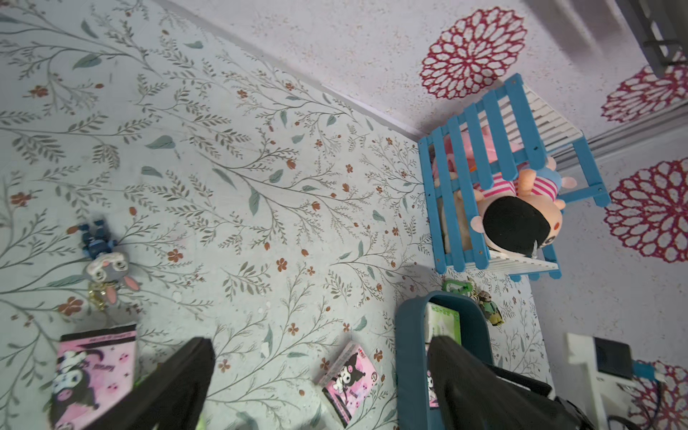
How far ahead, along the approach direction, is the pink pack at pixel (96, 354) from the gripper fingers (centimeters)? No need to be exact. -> 7 cm along the approach axis.
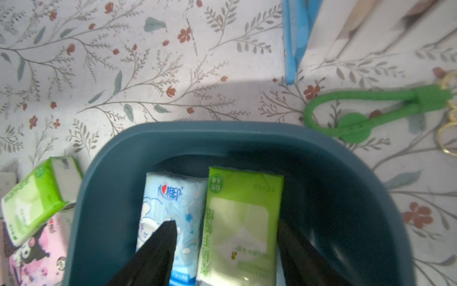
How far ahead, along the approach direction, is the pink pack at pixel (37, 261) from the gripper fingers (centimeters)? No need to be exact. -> 2 cm along the approach axis.
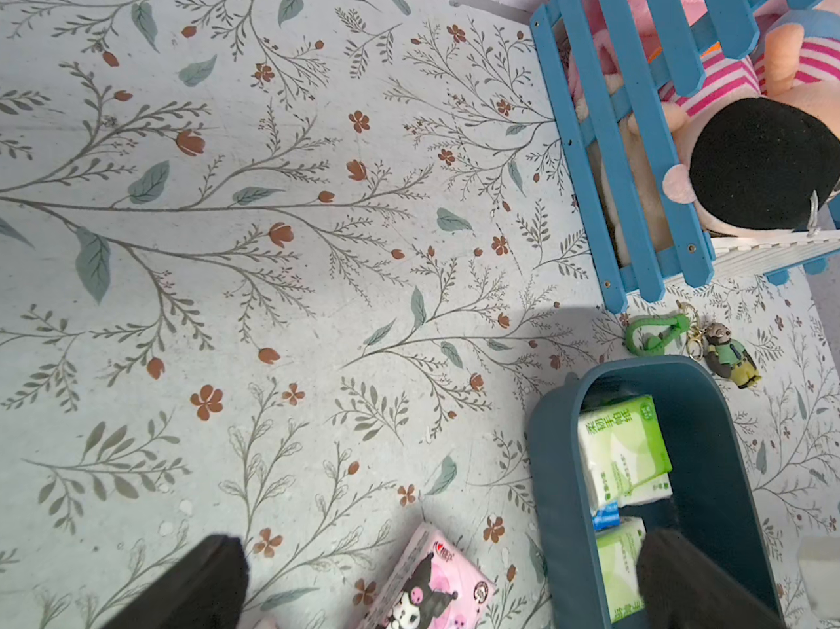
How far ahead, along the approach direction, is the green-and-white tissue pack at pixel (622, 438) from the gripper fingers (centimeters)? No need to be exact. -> 17 cm along the approach axis.
